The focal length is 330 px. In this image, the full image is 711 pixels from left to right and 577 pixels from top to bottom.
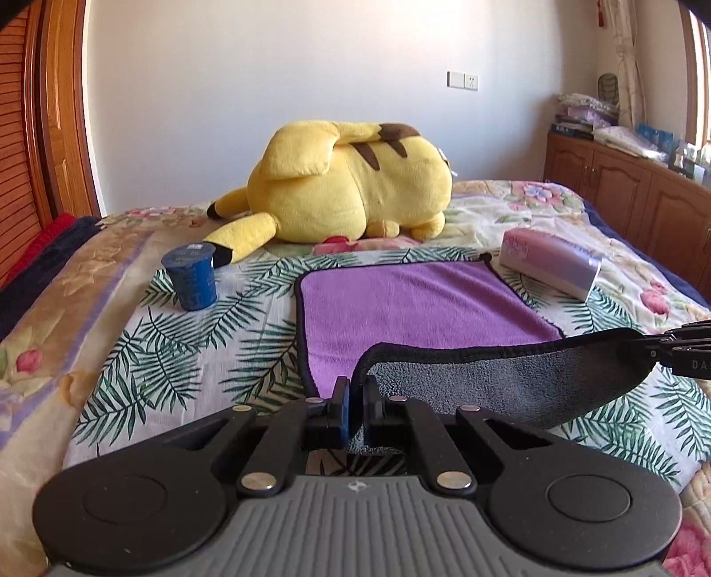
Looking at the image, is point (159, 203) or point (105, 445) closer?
point (105, 445)

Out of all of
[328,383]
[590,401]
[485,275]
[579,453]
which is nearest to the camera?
[579,453]

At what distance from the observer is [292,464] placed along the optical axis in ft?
0.219

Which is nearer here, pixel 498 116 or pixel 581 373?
pixel 581 373

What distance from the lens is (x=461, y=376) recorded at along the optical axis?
0.553ft

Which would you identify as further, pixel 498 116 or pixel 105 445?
pixel 498 116

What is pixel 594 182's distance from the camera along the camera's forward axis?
3.900 ft

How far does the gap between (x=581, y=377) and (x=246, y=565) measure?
225 millimetres

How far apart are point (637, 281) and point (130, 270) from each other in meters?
0.921

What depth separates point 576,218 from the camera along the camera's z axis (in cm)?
73.0

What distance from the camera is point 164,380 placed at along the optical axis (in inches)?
10.20

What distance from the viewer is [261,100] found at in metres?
1.191

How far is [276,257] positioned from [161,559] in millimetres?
468

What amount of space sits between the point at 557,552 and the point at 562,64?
210.4 centimetres

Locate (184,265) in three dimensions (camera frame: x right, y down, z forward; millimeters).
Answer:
(-187, -45, 317)

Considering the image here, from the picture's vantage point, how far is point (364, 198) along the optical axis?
1.760ft

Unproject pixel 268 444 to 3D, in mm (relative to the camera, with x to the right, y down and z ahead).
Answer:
(-22, 33, 73)

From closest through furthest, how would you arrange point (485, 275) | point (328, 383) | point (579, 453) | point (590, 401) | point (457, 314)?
point (579, 453) < point (590, 401) < point (328, 383) < point (457, 314) < point (485, 275)

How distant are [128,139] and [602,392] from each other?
5.892ft

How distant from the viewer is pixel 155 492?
0.049 meters

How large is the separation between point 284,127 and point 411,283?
0.339 meters

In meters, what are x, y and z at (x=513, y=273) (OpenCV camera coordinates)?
(0.223, -0.049, 0.440)

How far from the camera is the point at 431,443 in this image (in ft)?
0.242
